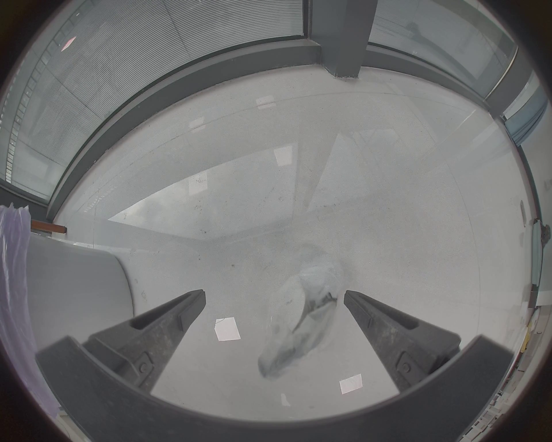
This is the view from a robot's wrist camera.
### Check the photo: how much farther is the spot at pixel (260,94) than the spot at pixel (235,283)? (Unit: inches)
2.7 inches, approximately.

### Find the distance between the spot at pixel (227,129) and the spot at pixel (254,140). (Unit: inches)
They're about 2.4 inches apart.

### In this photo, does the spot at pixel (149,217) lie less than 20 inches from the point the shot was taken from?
Yes

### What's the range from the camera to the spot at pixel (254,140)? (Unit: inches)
8.4 inches, roughly.

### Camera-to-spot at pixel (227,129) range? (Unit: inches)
It's 8.8 inches away.

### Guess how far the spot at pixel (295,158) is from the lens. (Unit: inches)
7.8 inches from the camera.

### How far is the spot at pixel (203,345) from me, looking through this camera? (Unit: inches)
It's 6.1 inches away.

